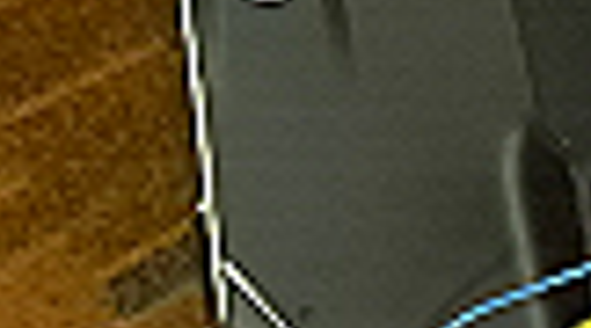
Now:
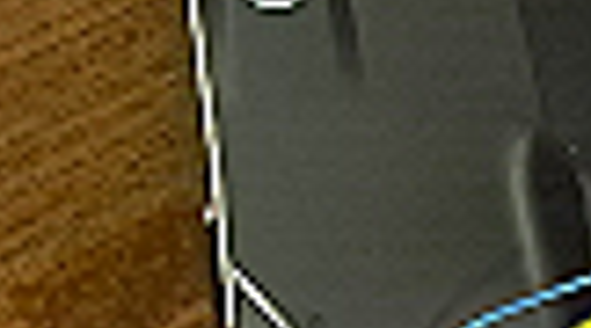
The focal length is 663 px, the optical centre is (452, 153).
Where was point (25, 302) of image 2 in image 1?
out of view
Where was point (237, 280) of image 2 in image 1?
moved
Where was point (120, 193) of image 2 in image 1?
out of view
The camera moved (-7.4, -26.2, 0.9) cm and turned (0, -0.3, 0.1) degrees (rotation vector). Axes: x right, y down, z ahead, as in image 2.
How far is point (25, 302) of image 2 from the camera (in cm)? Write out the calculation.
Same point in image 1: out of view, so can't triangulate
Estimated depth: about 64.5 cm
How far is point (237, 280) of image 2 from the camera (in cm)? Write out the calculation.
Same point in image 1: it moved, so can't triangulate
Estimated depth: about 39.2 cm
